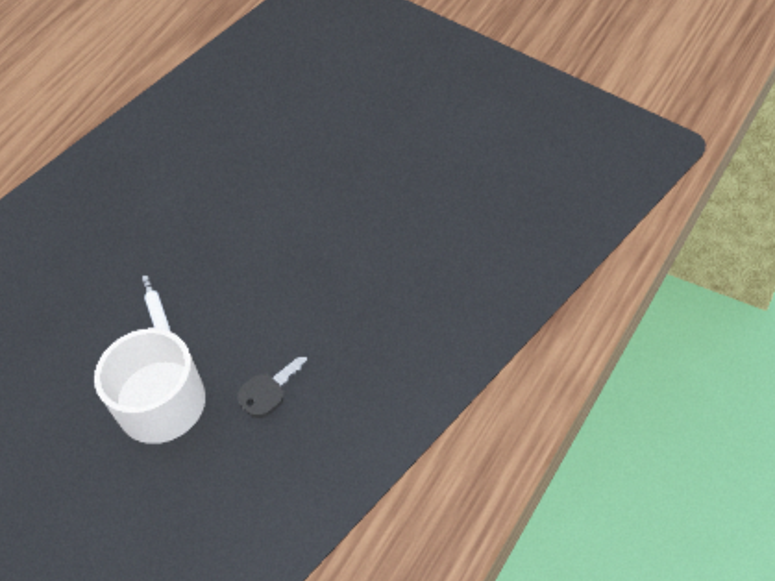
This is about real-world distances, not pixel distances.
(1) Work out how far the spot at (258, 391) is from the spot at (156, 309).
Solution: roughly 7.5 cm
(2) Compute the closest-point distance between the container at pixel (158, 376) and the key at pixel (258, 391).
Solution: roughly 1.7 cm
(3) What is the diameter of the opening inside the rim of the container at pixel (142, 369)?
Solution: roughly 4.0 cm
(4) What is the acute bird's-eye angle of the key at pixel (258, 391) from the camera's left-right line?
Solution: roughly 43 degrees
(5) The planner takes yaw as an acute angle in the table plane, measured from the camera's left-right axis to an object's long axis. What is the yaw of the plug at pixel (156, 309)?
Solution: roughly 67 degrees
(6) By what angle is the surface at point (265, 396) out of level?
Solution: roughly 1 degree
